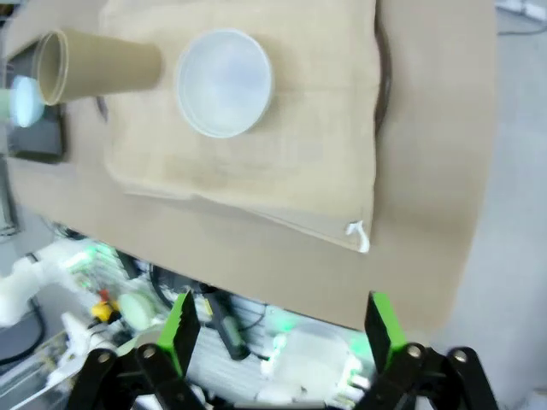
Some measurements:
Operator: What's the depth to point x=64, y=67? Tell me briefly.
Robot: It's 0.237 m away.
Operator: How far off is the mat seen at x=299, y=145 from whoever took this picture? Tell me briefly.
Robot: Maybe 0.333 m.
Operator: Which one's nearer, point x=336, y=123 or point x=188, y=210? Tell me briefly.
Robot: Point x=336, y=123, by the look of it.
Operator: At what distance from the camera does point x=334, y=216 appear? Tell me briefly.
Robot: The depth is 0.318 m.
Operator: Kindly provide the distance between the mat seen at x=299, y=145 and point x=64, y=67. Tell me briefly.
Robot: Looks like 0.267 m.
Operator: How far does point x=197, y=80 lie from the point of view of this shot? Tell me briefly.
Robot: Its depth is about 0.323 m.
